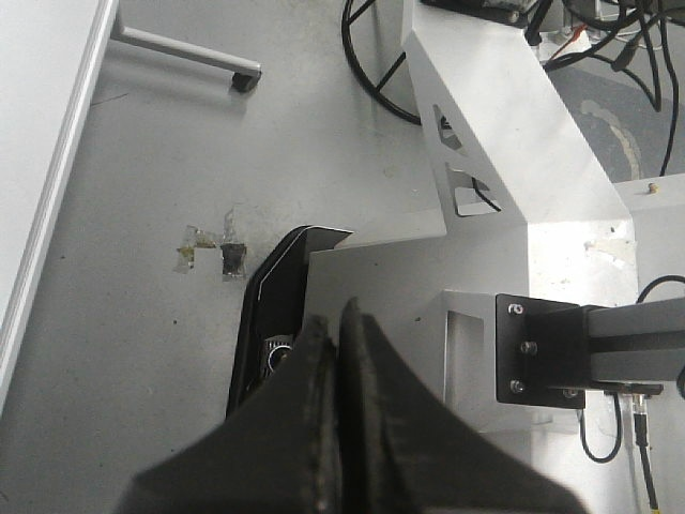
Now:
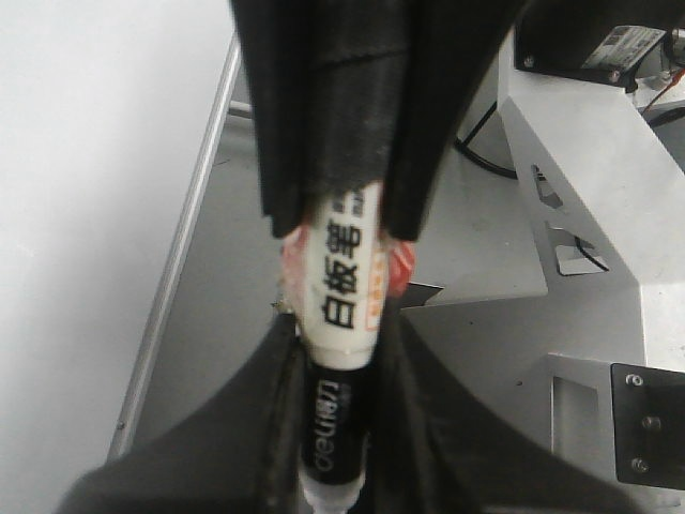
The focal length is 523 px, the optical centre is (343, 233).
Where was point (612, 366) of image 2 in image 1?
[497, 297]
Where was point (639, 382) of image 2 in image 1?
[520, 311]
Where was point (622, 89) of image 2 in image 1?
[520, 30]
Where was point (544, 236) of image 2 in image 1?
[444, 177]
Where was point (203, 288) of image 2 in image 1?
[100, 233]
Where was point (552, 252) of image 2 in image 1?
[451, 193]
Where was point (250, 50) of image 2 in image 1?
out of view
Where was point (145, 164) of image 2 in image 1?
[8, 84]
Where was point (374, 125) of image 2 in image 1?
moved
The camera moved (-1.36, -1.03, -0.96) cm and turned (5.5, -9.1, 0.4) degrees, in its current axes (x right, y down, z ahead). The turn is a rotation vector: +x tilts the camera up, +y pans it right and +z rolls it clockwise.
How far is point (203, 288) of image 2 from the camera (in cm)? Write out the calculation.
In image 1: (100, 233)
Lens distortion: small
Corrected for the turn = (100, 233) rotated by (-5.5, 9.1, -0.4) degrees = (194, 283)
Parallax in x = 194 - 203 = -9 px, too small to triangulate
Depth ≈ 108.1 cm
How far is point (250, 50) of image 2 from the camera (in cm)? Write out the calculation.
In image 1: out of view, so can't triangulate
Depth ≈ 8.6 cm
